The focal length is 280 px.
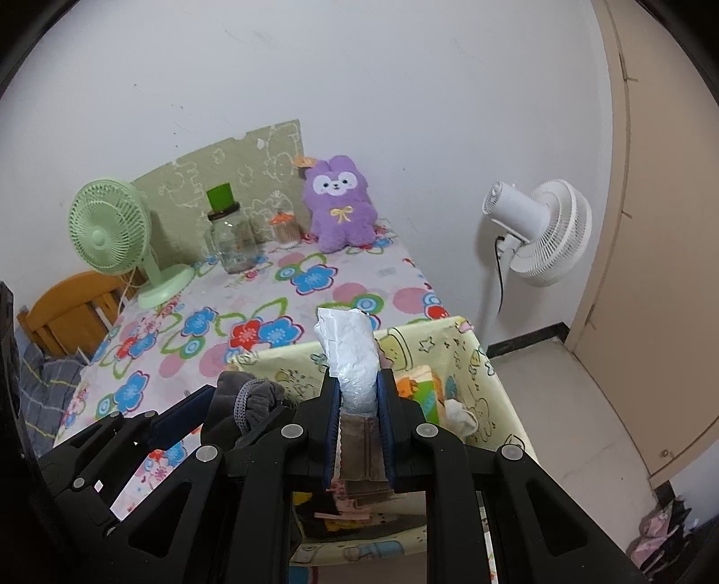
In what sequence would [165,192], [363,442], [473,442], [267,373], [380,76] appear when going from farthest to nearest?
[165,192], [380,76], [267,373], [473,442], [363,442]

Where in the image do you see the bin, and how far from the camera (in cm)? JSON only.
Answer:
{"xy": [450, 328], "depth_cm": 21.1}

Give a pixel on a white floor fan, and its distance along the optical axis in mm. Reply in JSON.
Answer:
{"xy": [539, 234], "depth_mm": 534}

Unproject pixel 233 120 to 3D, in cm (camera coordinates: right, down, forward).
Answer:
(-28.2, -42.6, 47.5)

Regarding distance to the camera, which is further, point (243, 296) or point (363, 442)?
point (243, 296)

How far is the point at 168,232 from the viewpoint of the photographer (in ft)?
1.954

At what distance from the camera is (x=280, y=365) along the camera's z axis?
8.34 inches

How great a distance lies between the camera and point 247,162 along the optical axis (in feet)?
1.788

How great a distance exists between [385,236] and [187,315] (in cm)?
43.4

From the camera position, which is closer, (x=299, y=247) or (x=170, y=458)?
(x=170, y=458)

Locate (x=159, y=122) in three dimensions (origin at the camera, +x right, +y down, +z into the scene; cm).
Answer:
(-47.5, -44.6, 42.0)

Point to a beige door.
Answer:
[665, 225]

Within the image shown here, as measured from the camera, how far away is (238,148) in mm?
519

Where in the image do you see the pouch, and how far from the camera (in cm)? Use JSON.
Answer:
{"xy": [252, 400], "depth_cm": 13.3}

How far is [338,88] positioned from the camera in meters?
0.473

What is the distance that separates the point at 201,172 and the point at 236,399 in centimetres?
62.7

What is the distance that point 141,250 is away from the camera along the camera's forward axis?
1.415ft

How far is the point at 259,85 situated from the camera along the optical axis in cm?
43.6

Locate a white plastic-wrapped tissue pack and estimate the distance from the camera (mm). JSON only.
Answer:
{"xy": [348, 346], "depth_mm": 122}

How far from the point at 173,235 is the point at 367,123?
56.7 centimetres

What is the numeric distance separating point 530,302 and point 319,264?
892mm

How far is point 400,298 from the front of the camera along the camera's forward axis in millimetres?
403
